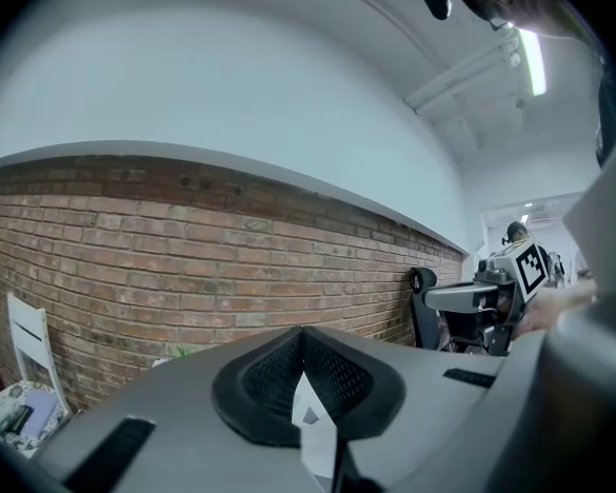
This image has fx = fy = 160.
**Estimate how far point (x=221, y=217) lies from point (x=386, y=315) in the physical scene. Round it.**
I get 102 cm.

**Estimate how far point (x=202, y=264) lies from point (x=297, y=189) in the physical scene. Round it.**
I get 47 cm.

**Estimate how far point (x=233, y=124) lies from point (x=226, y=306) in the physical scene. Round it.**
I get 60 cm.

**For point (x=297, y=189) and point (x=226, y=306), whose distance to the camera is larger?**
point (x=297, y=189)

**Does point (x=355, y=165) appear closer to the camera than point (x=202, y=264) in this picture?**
no

